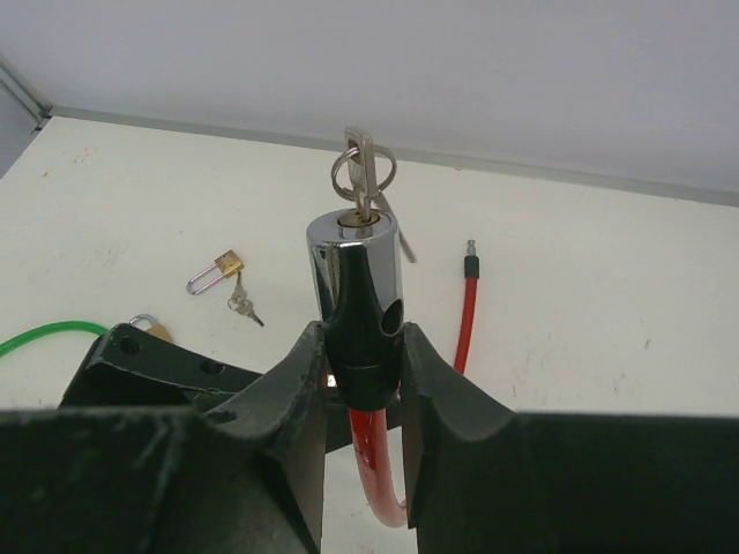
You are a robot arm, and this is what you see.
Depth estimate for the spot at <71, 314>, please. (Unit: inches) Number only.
22.2
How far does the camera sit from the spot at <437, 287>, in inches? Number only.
20.8
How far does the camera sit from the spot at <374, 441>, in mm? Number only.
158
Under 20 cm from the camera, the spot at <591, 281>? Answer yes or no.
No.
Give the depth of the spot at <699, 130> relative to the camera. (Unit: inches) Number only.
19.7
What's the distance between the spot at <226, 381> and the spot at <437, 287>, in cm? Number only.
36.6
